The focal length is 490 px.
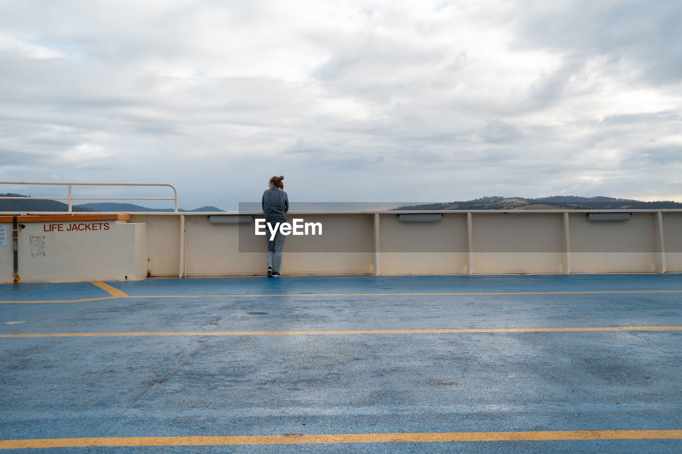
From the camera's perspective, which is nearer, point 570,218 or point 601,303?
point 601,303

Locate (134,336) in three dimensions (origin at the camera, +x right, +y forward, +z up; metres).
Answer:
(-1.96, 4.66, -1.04)

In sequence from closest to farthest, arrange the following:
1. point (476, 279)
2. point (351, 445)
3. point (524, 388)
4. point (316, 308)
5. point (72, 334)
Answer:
1. point (351, 445)
2. point (524, 388)
3. point (72, 334)
4. point (316, 308)
5. point (476, 279)

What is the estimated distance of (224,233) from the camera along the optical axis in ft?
34.5

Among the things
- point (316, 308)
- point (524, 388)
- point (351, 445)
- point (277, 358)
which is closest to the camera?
point (351, 445)

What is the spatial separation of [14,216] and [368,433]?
951 centimetres

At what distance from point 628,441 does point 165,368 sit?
2.96 meters

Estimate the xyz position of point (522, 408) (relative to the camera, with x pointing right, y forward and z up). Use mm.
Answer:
(1036, 2816, -1038)

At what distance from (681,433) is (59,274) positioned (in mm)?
9940

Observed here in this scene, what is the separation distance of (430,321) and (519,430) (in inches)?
109

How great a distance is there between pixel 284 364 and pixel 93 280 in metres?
7.21

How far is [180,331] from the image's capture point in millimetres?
4871

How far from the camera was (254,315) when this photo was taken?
5.72 m

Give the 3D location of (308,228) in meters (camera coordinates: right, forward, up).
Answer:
(-0.69, 10.50, -0.03)

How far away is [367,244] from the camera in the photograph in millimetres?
10594

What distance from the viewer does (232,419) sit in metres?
2.69

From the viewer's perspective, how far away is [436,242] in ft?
34.5

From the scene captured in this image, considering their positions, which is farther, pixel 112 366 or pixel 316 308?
pixel 316 308

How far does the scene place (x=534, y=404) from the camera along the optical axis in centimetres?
288

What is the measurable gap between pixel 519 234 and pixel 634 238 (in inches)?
98.1

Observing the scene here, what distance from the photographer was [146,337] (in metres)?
4.62

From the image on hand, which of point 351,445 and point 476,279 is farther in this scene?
point 476,279

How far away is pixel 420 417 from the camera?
2699mm
